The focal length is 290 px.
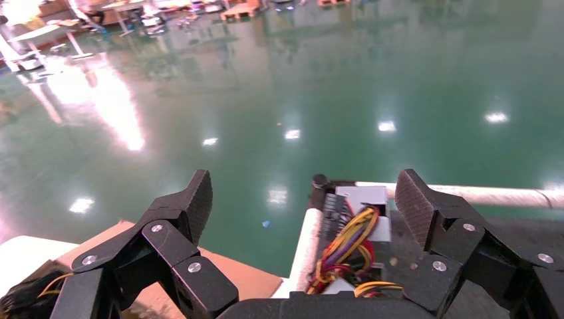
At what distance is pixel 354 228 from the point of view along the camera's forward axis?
1.023 ft

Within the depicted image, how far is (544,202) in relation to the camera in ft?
1.375

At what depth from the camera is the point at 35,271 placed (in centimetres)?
47.2

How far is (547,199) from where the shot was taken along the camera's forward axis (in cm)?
42.0

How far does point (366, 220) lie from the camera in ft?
1.043

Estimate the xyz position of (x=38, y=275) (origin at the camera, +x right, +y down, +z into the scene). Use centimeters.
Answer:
(-39.6, 18.3, 46.4)

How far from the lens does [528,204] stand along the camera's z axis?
16.73 inches

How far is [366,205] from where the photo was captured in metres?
0.367

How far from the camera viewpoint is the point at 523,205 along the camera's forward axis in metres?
0.428

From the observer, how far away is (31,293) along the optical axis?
1.423ft

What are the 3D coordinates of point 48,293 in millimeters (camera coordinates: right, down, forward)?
(-354, 198, 432)
